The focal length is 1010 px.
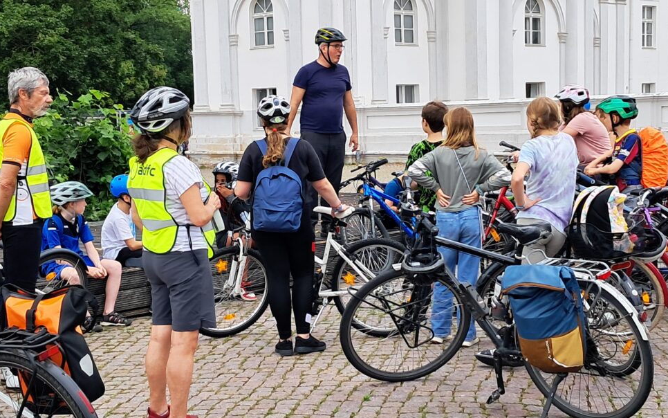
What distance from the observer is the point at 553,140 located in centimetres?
642

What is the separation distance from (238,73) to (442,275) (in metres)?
28.5

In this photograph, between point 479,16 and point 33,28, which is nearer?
point 479,16

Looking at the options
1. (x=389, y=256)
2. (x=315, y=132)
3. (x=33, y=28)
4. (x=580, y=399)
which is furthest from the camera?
(x=33, y=28)

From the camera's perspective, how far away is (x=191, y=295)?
17.1 feet

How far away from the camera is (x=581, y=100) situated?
323 inches

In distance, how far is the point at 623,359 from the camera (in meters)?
5.38

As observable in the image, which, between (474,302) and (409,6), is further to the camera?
(409,6)

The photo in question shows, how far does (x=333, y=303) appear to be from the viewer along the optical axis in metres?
8.58

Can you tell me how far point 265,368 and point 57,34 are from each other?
38639mm

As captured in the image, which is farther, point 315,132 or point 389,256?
point 315,132

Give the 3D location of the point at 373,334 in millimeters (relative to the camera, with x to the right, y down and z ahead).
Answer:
(256, 809, 6486)

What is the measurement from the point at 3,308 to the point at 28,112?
145 centimetres

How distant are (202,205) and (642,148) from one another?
472 centimetres

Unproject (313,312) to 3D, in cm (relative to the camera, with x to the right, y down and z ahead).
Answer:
(-16, 79, 770)

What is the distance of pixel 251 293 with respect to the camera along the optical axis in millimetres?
8395

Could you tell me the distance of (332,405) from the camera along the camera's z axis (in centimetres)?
601

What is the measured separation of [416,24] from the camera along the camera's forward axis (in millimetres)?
33552

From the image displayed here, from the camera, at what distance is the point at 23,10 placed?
140 feet

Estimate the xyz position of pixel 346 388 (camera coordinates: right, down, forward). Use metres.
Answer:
(0.08, 1.13, 6.35)

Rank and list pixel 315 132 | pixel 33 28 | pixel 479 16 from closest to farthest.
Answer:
1. pixel 315 132
2. pixel 479 16
3. pixel 33 28

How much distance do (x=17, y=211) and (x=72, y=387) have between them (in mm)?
2120

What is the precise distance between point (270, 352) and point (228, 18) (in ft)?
90.6
